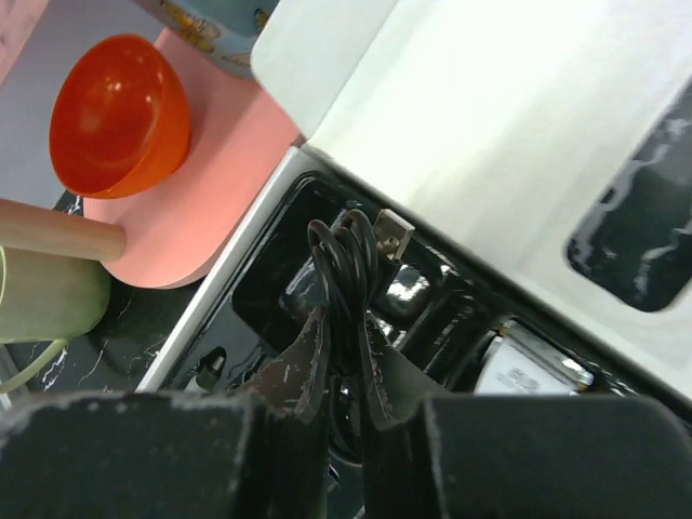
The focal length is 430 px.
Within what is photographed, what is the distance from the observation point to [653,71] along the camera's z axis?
0.17 metres

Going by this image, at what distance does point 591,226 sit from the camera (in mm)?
230

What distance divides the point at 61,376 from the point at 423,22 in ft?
1.38

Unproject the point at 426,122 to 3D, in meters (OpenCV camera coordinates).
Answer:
(0.038, -0.070, 0.211)

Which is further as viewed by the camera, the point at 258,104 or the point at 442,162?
the point at 258,104

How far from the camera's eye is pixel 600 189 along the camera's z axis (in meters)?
0.18

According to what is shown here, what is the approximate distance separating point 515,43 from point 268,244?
0.546 ft

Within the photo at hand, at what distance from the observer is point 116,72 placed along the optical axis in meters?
0.29

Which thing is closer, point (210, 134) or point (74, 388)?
point (210, 134)

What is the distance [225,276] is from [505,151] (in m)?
0.17

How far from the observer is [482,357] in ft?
0.67

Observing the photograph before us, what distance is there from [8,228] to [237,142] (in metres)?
0.15

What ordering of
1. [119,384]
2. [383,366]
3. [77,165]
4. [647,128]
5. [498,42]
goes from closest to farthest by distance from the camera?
[383,366]
[647,128]
[498,42]
[77,165]
[119,384]

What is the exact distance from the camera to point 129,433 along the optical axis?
3.2cm

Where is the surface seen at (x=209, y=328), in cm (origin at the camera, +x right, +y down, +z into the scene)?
(-8.7, 3.9, 26.0)

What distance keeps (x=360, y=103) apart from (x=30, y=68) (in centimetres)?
34.2

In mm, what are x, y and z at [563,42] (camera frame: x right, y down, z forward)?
(96, -99, 188)

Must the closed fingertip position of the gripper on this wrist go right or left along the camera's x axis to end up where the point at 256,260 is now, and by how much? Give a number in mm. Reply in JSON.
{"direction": "left", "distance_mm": 54}

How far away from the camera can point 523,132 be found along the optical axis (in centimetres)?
19.1

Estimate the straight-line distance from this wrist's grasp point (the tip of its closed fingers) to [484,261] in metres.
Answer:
0.08

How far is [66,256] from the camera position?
344 mm

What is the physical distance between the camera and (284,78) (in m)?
0.21

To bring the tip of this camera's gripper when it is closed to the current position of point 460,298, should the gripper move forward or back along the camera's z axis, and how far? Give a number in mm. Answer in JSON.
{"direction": "forward", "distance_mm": 56}

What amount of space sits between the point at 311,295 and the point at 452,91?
0.15 meters

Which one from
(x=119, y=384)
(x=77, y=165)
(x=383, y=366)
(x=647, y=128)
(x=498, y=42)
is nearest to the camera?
(x=383, y=366)

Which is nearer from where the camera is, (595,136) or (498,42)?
(595,136)

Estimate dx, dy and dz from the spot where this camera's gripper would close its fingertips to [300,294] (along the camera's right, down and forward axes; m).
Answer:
(-0.032, 0.001, 0.136)
